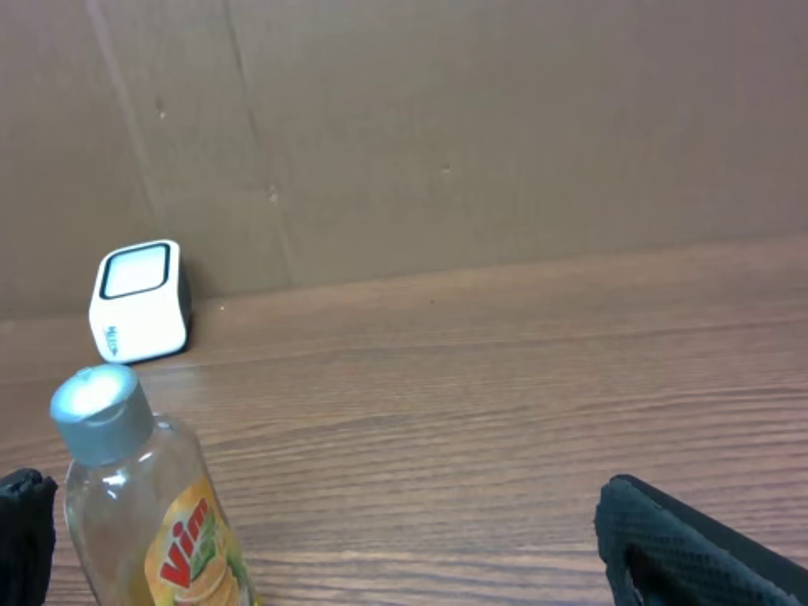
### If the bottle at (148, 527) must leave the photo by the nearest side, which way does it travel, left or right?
left

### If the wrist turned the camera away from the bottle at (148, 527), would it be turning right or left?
right

